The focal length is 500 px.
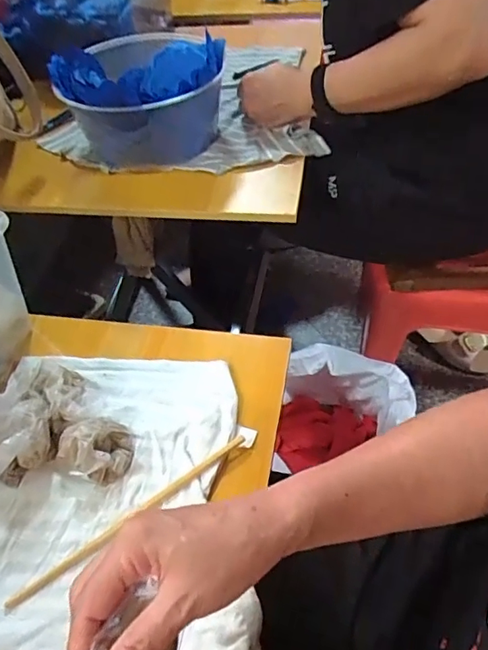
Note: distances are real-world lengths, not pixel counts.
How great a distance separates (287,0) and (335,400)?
0.911 m

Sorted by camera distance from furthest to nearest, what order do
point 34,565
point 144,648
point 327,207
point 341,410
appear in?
point 341,410 → point 327,207 → point 34,565 → point 144,648

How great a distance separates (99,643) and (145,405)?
254mm

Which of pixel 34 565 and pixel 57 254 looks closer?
pixel 34 565

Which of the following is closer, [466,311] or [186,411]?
[186,411]

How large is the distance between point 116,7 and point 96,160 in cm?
30.6

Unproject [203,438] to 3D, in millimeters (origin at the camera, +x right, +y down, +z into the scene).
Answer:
(-38, 105, 467)

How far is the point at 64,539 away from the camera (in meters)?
0.421

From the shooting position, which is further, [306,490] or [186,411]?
[186,411]

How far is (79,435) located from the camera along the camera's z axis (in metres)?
0.451

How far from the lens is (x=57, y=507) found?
438mm

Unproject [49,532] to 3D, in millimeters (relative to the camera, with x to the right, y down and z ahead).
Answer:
(-165, 176, 426)

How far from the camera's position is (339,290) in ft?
4.036

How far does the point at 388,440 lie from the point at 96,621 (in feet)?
0.679

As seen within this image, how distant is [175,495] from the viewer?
17.11 inches

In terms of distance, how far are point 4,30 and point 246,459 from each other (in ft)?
2.921

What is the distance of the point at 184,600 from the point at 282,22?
3.945ft

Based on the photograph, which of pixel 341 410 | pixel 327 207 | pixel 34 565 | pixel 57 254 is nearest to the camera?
pixel 34 565

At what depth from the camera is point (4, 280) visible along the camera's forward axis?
51.2 centimetres

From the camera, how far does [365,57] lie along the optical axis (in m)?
0.583

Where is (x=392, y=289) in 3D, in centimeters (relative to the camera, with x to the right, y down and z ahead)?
(23.8, -5.7, 80.4)

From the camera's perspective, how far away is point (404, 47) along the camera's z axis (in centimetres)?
53.5

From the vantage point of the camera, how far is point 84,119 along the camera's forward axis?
2.085 feet
